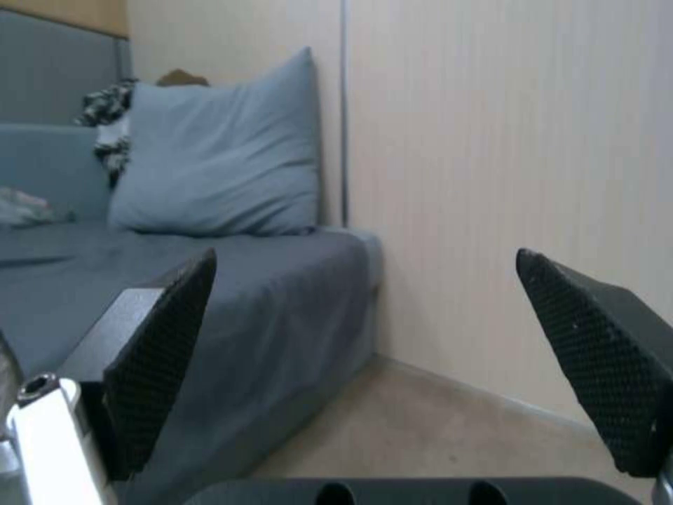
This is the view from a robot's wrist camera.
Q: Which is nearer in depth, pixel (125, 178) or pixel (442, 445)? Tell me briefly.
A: Pixel (442, 445) is closer.
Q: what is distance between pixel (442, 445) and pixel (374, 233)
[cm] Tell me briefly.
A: 46.6 centimetres
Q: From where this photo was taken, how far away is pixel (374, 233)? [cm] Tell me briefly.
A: 101.8 centimetres.
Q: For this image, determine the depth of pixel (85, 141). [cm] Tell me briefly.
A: 145.4 centimetres or so.
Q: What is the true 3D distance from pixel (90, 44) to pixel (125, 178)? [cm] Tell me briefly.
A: approx 88.7 centimetres
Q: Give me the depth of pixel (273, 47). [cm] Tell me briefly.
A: It's roughly 112.6 centimetres from the lens.
